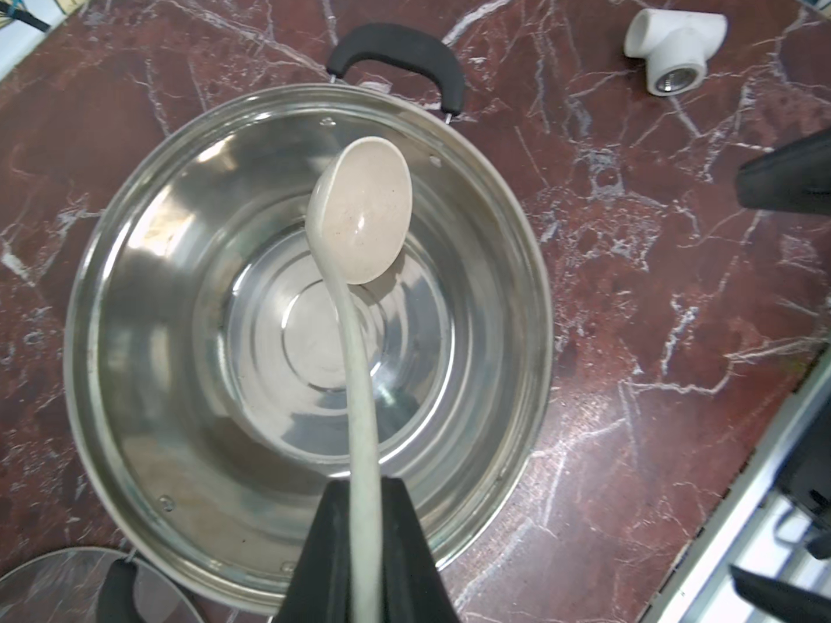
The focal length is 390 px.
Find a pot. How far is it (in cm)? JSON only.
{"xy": [206, 371], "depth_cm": 28.6}
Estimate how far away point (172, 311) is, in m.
0.265
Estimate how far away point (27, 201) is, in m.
0.368
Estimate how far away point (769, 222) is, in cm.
31.7
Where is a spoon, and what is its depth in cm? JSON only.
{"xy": [358, 216], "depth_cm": 25.6}
